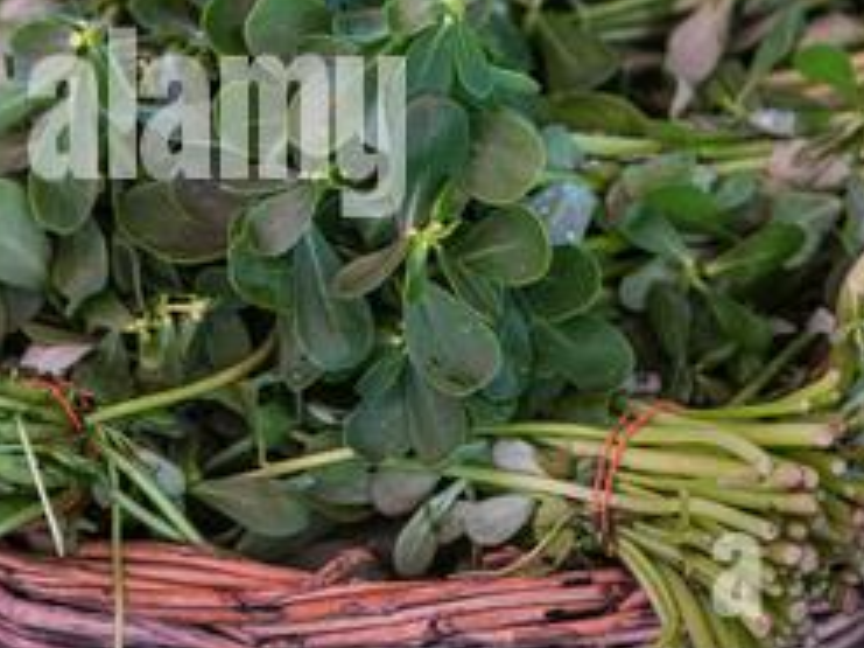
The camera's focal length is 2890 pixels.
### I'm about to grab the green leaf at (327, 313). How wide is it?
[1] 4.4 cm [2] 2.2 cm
2

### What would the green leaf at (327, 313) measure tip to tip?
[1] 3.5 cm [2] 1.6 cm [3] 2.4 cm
1

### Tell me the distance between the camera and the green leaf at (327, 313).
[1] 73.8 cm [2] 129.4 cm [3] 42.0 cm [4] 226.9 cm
1

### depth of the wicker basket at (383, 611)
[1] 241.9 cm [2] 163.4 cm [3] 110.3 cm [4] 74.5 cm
4

